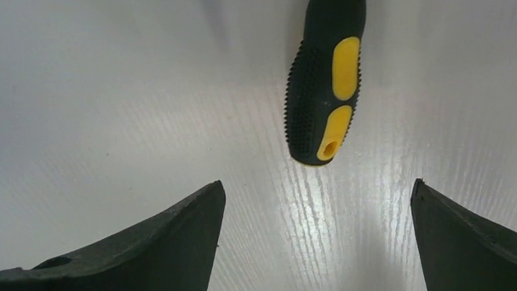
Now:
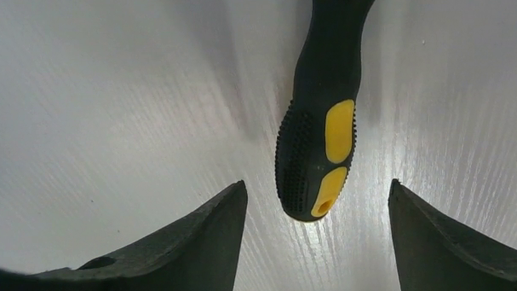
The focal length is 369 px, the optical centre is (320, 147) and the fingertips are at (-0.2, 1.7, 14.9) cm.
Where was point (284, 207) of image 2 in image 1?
[292, 151]
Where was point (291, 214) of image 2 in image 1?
[298, 158]
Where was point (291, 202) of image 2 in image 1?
[299, 143]
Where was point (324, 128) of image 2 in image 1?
[332, 64]
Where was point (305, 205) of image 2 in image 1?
[312, 145]
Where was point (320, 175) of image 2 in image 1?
[327, 111]
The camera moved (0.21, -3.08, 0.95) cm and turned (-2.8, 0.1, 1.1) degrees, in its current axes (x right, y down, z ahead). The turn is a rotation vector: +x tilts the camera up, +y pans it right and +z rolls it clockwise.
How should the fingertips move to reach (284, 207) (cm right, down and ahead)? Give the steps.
Match in image 1: (292, 151)
Lens distortion: small
Corrected for the turn = (292, 151) rotated by (2.8, -0.1, -1.1) degrees = (291, 134)
Disparity in y = 134 - 207 = -73 px
Pixels from centre = 134 - 147 = -13 px
Depth = (focal length * move down - pixels from centre * move ahead) / disparity = (369 * (-3.08) - (-13) * 0.95) / (-73) = (-1136.52 - (-12.35)) / (-73) = -1124.17 / (-73) = 15.4 cm
Right of the camera = (x - centre x) * depth / focal length = (284 - 320) * 15.4 / 369 = -1.5 cm
Down from the camera = (y - centre y) * depth / focal length = (207 - 147) * 15.4 / 369 = 2.5 cm
From the fingertips = (right, down, depth) - fingertips = (-1.5, 2.5, 15.4) - (-0.2, 1.7, 14.9) = (-1.3, 0.8, 0.5) cm
Would closing now pinch that exact spot? yes
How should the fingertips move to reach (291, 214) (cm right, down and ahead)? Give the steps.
Match in image 1: (298, 158)
Lens distortion: small
Corrected for the turn = (298, 158) rotated by (2.8, -0.1, -1.1) degrees = (297, 140)
Disparity in y = 140 - 214 = -74 px
Pixels from centre = 140 - 147 = -7 px
Depth = (focal length * move down - pixels from centre * move ahead) / disparity = (369 * (-3.08) - (-7) * 0.95) / (-74) = (-1136.52 - (-6.65)) / (-74) = -1129.87 / (-74) = 15.3 cm
Right of the camera = (x - centre x) * depth / focal length = (291 - 320) * 15.3 / 369 = -1.2 cm
Down from the camera = (y - centre y) * depth / focal length = (214 - 147) * 15.3 / 369 = 2.8 cm
From the fingertips = (right, down, depth) - fingertips = (-1.2, 2.8, 15.3) - (-0.2, 1.7, 14.9) = (-1.0, 1.1, 0.4) cm
Would closing now pinch that exact spot? yes
